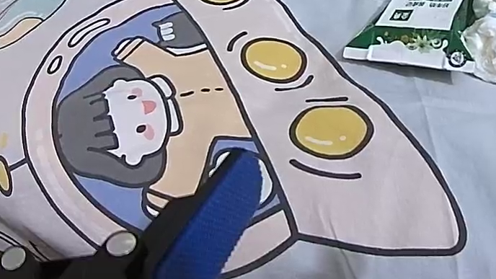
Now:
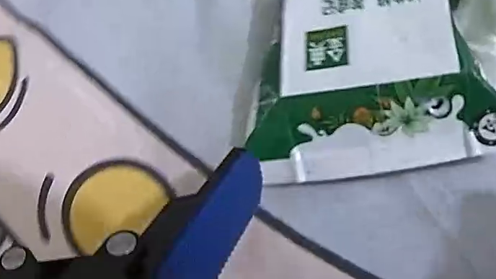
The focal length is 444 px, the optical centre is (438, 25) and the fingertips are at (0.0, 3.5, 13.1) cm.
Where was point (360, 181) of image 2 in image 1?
[393, 69]
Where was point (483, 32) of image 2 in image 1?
[473, 32]
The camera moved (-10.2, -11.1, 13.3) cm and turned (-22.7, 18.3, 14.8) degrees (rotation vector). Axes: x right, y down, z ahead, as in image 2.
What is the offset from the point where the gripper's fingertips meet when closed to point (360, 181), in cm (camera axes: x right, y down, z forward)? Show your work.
Match in image 1: (393, 69)
Lens distortion: small
With the camera's turn undone = (393, 69) rotated by (22.7, -18.3, -14.8) degrees = (225, -83)
Disparity in y = -83 − 181 = -264 px
Pixels from centre = -83 − 25 = -108 px
Depth = (focal length × move down − pixels from centre × move ahead) ÷ disparity = (444 × (-11.1) − (-108) × 13.3) ÷ (-264) = (-4928.4 − (-1436.4)) ÷ (-264) = -3492 ÷ (-264) = 13.2 cm
Right of the camera ≈ -2.4 cm
Down from the camera ≈ 4.9 cm
From the fingertips = (right, down, depth) − fingertips = (-2.4, 4.9, 13.2) − (0.0, 3.5, 13.1) = (-2.4, 1.4, 0.1) cm
If I closed now, would that point be between the fingertips? maybe
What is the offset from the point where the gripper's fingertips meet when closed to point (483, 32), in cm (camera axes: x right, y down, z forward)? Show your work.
Match in image 1: (473, 32)
Lens distortion: small
With the camera's turn undone = (473, 32) rotated by (22.7, -18.3, -14.8) degrees = (301, -145)
Disparity in x = 301 − 483 = -182 px
Pixels from centre = 301 − 438 = -137 px
Depth = (focal length × move right − pixels from centre × move ahead) ÷ disparity = (444 × (-10.2) − (-137) × 13.3) ÷ (-182) = (-4528.8 − (-1822.1)) ÷ (-182) = -2706.7 ÷ (-182) = 14.9 cm
Right of the camera = (x − centre x) × depth ÷ focal length = (483 − 438) × 14.9 ÷ 444 = 1.5 cm
Down from the camera = (y − centre y) × depth ÷ focal length = (32 − 25) × 14.9 ÷ 444 = 0.2 cm
From the fingertips = (right, down, depth) − fingertips = (1.5, 0.2, 14.9) − (0.0, 3.5, 13.1) = (1.5, -3.3, 1.8) cm
If I closed now, would that point be between the fingertips? no
